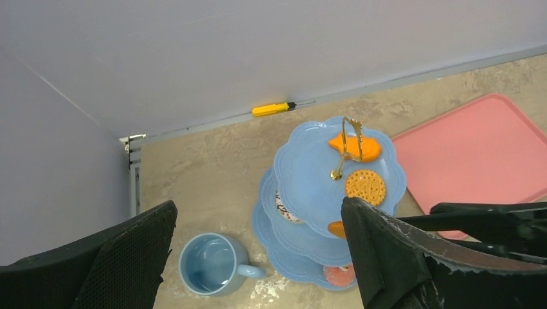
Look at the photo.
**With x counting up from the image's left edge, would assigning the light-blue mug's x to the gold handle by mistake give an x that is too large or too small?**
too small

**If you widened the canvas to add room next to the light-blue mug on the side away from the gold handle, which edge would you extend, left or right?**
left

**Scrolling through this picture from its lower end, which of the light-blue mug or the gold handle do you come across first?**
the light-blue mug

